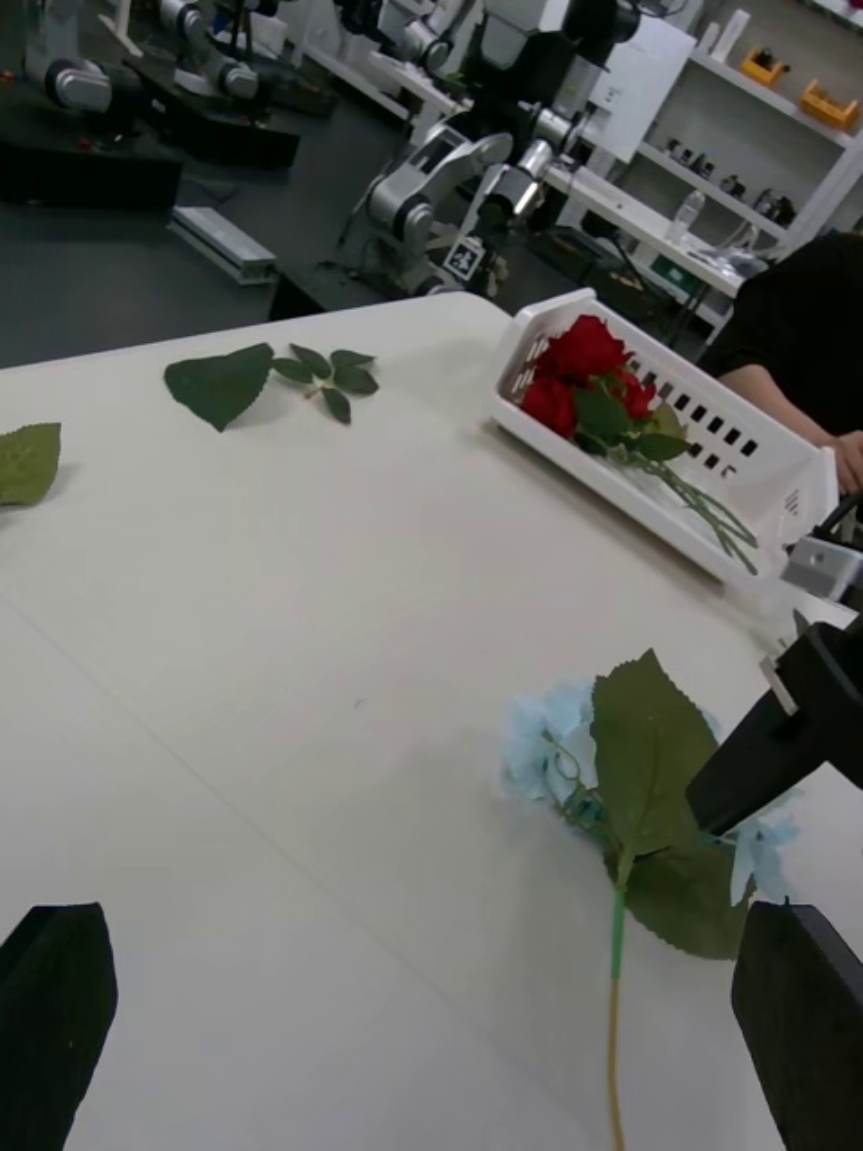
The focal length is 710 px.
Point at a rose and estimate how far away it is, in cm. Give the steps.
Position in the image: (549, 401)
Edges: (529, 389), (576, 418)
Apparent size = √((576 - 529)² + (418 - 389)²) = 55 px
Actual size ≈ 5.8 cm
Distance = focal length · actual size / apparent size = 710 · 5.8 / 55 = 74.9 cm
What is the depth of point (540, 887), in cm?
37.5
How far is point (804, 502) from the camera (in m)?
0.76
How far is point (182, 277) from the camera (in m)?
2.43
